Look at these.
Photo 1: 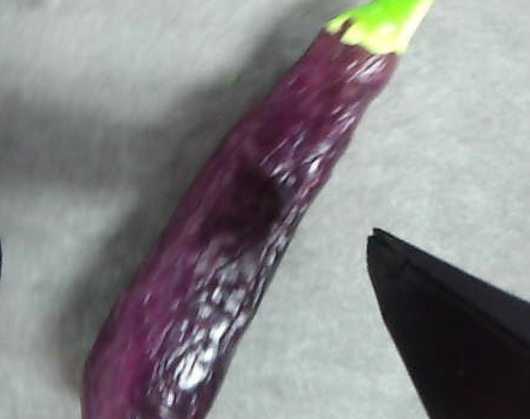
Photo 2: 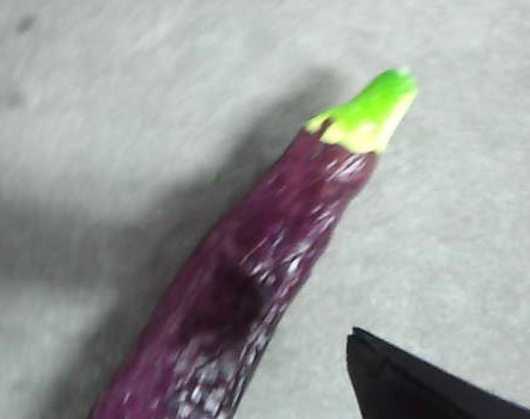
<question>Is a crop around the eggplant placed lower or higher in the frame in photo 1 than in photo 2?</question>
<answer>higher</answer>
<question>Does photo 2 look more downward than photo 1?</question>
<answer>no</answer>
